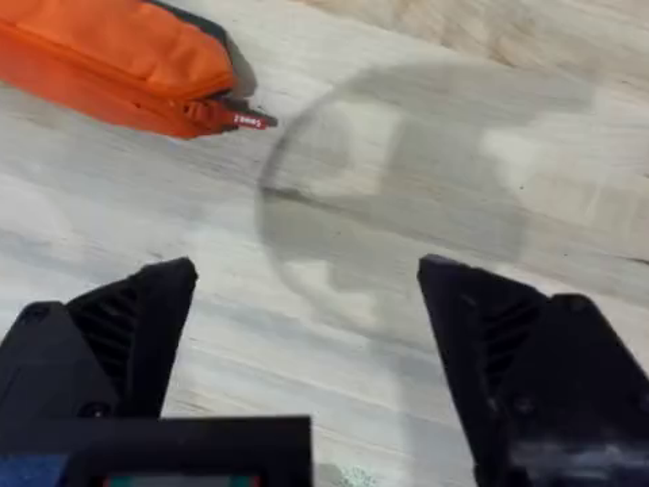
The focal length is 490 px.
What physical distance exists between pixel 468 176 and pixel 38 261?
13.80 inches

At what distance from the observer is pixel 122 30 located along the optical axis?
0.282 metres

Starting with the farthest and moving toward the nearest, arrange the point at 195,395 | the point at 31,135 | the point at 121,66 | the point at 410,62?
the point at 195,395 → the point at 31,135 → the point at 410,62 → the point at 121,66

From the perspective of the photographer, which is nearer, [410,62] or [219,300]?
[410,62]

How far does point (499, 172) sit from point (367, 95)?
11.2 cm

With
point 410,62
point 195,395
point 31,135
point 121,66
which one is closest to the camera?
point 121,66

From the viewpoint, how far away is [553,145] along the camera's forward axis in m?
0.361

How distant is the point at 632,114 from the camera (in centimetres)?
35.3

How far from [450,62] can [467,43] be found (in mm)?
16

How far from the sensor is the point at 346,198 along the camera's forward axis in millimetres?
376

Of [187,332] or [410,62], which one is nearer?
[410,62]

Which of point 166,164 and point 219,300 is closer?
point 166,164

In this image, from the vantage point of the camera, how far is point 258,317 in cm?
40.4

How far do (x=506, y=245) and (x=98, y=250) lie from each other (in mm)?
322

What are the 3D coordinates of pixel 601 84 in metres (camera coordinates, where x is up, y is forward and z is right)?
(0.110, 0.349, 0.191)

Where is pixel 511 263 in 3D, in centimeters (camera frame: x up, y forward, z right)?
(-1.5, 38.4, 14.2)

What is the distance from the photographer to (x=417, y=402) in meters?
0.417

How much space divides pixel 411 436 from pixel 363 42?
1.045ft

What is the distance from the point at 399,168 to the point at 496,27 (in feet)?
0.377

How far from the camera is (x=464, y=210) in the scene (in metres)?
0.375

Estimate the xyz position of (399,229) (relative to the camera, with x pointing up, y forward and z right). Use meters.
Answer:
(0.011, 0.381, 0.057)

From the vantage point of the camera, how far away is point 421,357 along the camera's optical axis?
1.335 feet

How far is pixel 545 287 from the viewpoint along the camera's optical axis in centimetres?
38.7
